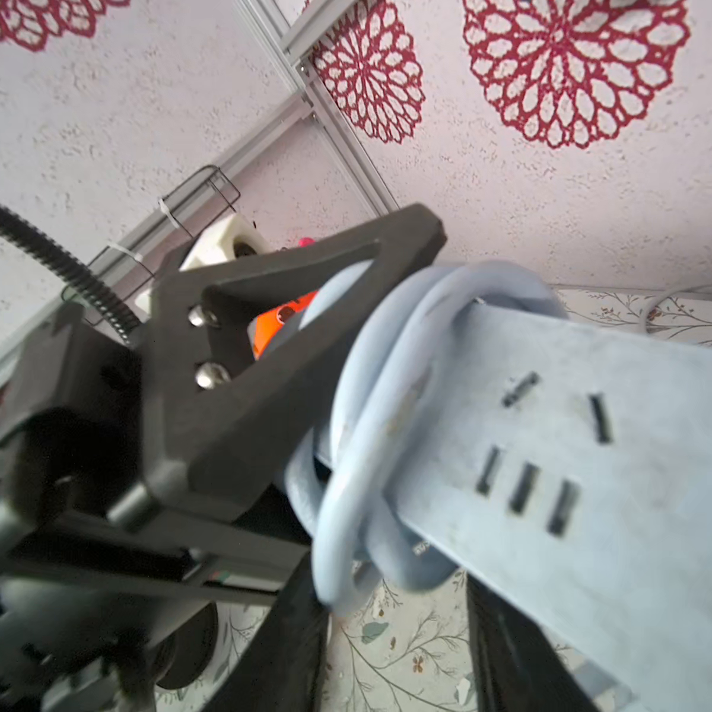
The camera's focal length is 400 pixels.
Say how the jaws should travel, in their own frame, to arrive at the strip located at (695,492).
Move the gripper 1.5 inches right, 2.0 inches up and 1.0 inches back.
